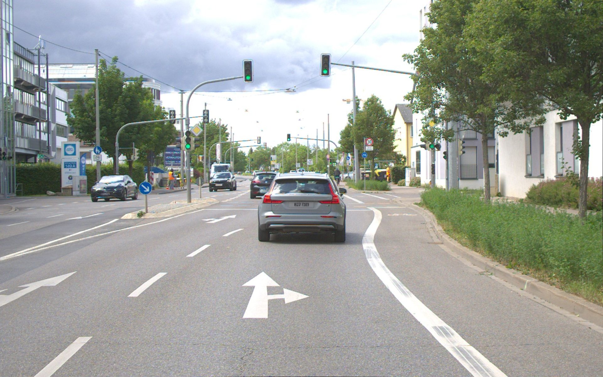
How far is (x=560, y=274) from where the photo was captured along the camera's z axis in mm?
14203

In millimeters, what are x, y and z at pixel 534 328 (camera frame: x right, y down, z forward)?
(2331, 1419, 10688)

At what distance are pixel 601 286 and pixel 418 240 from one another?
38.3ft

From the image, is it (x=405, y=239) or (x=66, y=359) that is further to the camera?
(x=405, y=239)

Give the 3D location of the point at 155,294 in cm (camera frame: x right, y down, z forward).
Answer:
(-175, 132, 1307)

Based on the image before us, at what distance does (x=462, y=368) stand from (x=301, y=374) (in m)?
1.31

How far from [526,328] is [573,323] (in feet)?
2.10

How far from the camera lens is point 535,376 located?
26.6 ft

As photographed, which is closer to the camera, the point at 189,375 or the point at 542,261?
the point at 189,375

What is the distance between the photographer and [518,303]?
12699 mm

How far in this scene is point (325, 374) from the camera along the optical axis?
8127 millimetres

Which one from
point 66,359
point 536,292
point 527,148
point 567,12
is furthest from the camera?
point 527,148

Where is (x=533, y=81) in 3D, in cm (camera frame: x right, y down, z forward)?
(395, -173, 1815)

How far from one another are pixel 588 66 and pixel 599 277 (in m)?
7.03

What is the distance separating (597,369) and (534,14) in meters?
10.3

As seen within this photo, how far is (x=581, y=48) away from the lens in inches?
780

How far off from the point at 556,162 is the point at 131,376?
41.7 meters

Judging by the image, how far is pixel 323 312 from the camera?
11.7 m

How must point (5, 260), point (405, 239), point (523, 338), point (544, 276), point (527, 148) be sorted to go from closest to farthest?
point (523, 338) < point (544, 276) < point (5, 260) < point (405, 239) < point (527, 148)

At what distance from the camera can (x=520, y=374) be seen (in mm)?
8205

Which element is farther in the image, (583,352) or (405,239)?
(405,239)

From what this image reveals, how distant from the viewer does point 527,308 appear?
12.3 metres

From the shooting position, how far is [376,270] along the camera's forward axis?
16565mm
